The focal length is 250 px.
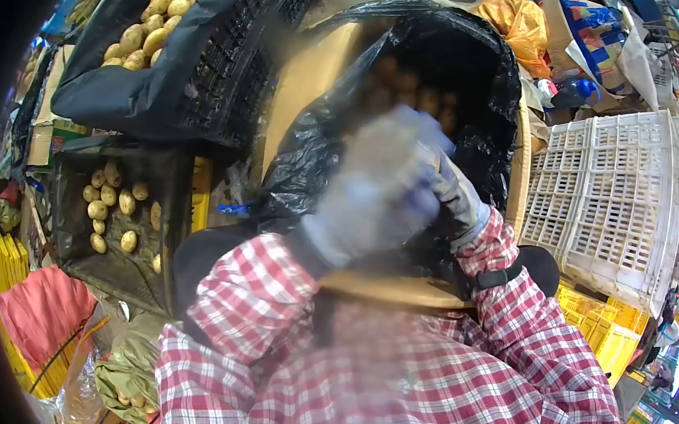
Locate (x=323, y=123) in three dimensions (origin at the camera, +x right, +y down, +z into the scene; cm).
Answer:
(-2.2, -11.5, 31.6)

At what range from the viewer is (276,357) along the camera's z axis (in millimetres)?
297

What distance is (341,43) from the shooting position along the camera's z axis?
1.030 feet

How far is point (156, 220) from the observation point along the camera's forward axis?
1.935 feet

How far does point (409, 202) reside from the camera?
0.670ft

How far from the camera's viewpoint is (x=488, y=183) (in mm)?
418

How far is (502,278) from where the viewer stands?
26.3 cm

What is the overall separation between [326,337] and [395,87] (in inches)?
21.26

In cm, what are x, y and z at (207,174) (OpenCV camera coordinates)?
(-37.5, -11.0, 63.9)

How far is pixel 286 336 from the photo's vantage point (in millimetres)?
322

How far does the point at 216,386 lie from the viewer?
0.166m

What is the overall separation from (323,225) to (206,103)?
33.6 centimetres

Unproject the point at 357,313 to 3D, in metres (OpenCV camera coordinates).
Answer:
(0.026, 0.164, 0.387)

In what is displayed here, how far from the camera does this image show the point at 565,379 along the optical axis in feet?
0.395
